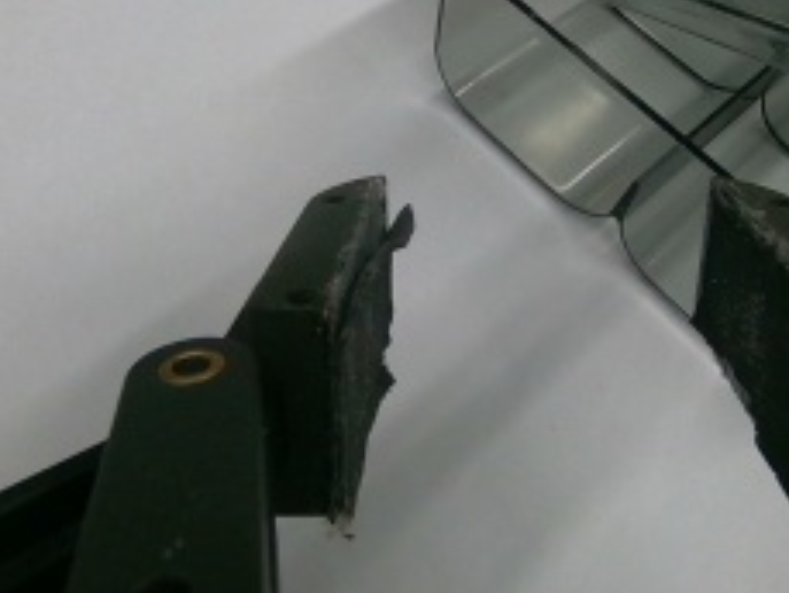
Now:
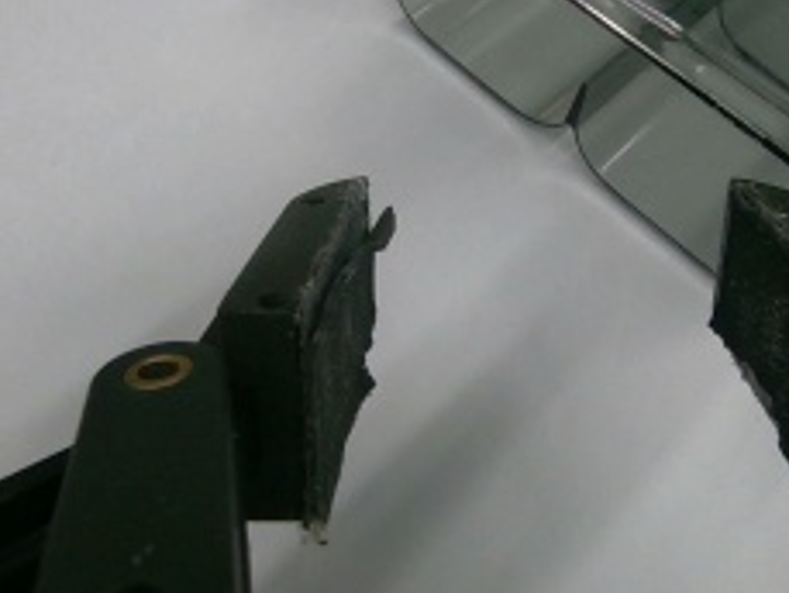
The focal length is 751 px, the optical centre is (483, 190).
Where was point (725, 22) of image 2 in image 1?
[766, 113]
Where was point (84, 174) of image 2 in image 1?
[107, 241]
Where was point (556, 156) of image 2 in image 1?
[597, 246]
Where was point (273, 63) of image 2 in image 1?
[308, 131]
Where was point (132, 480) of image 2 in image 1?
on the gripper
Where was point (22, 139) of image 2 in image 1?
[44, 200]
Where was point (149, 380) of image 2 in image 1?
on the gripper
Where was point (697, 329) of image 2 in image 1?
[738, 437]
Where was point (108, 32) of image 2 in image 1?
[138, 89]
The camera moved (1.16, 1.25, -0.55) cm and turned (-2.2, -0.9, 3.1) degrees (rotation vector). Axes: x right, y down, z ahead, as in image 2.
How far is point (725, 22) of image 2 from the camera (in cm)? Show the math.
In image 1: (766, 113)
Lens distortion: small
Corrected for the turn = (766, 113) rotated by (2.2, 0.9, -3.1) degrees = (776, 67)
Disparity in x = 776 − 725 = 51 px
Pixels from centre = 776 − 483 = 293 px
Depth = (focal length × move right − pixels from centre × move ahead) / disparity = (751 × 1.16 − 293 × (-0.55)) / 51 = (871.16 − (-161.15)) / 51 = 1032.31 / 51 = 20.2 cm
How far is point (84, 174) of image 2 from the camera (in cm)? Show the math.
In image 1: (107, 241)
Lens distortion: small
Corrected for the turn = (107, 241) rotated by (2.2, 0.9, -3.1) degrees = (125, 232)
Disparity in y = 232 − 174 = 58 px
Pixels from centre = 232 − 190 = 42 px
Depth = (focal length × move down − pixels from centre × move ahead) / disparity = (751 × 1.25 − 42 × (-0.55)) / 58 = (938.75 − (-23.1)) / 58 = 961.85 / 58 = 16.6 cm
